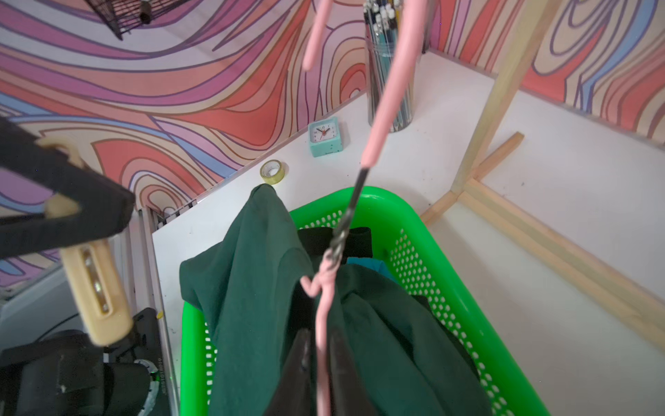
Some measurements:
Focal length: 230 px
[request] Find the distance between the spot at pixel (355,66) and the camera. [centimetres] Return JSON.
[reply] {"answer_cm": 53.9}
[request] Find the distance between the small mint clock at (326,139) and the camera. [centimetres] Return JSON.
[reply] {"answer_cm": 42.7}
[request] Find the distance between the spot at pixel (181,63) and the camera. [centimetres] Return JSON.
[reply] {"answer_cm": 36.9}
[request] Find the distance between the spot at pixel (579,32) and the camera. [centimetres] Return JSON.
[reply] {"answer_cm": 35.6}
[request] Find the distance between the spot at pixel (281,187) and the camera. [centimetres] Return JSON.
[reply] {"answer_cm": 43.0}
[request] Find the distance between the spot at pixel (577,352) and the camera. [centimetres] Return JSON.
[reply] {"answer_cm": 23.8}
